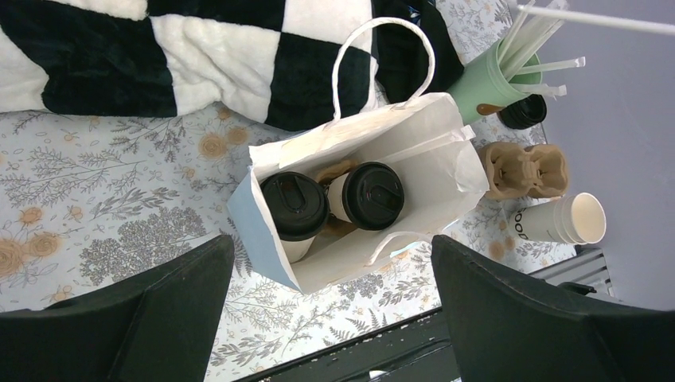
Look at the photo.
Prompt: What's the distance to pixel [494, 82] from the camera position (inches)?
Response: 22.3 in or so.

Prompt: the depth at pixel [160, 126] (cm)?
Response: I'd estimate 49.2 cm.

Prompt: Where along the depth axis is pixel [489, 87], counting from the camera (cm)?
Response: Looks like 57.9 cm.

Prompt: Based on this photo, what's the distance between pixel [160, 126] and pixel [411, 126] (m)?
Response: About 0.355 m apart.

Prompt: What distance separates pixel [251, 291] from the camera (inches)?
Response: Around 19.7 in.

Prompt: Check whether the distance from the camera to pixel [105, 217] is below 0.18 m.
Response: No

